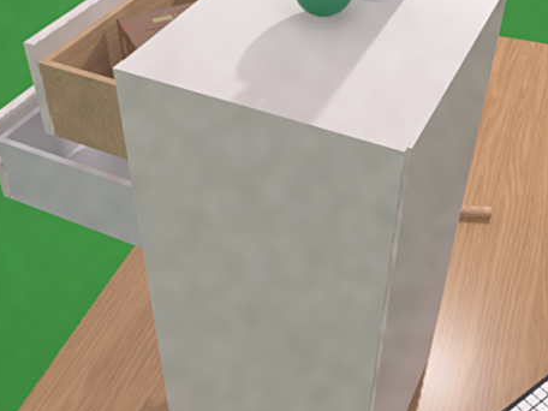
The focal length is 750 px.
Range to the point at (x=127, y=17)?
1) 16.9 inches
2) 33.0 inches
2
I want to know how far the point at (x=305, y=315) is from the camera.
1) 121.5 inches
2) 60.9 inches
3) 30.6 inches
3
Say the depth of the point at (x=202, y=37).
1) 53.9 inches
2) 15.0 inches
3) 28.5 inches
3
Report the depth value at the point at (x=511, y=317).
1) 32.9 inches
2) 52.1 inches
2
